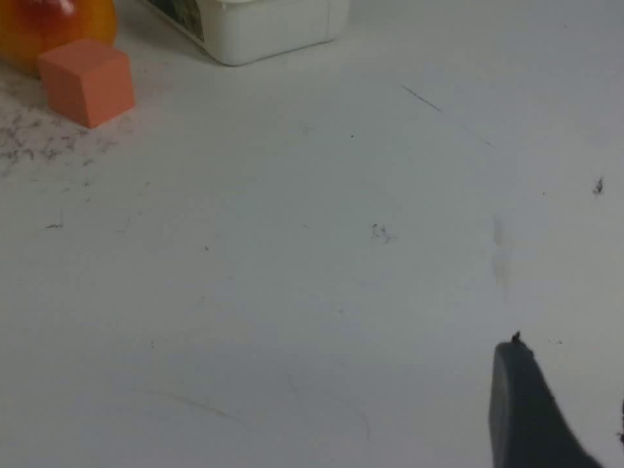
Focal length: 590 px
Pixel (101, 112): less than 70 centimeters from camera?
Yes.
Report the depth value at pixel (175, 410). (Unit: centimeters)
About 22.9 centimeters from the camera.
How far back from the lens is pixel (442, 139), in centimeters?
About 37.8 centimeters from the camera.
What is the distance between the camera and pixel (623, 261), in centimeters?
Depth: 30.2 centimeters.
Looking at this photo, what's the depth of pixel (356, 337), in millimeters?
259 millimeters from the camera.
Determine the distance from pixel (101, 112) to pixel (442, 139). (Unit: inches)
It's about 8.2 inches.
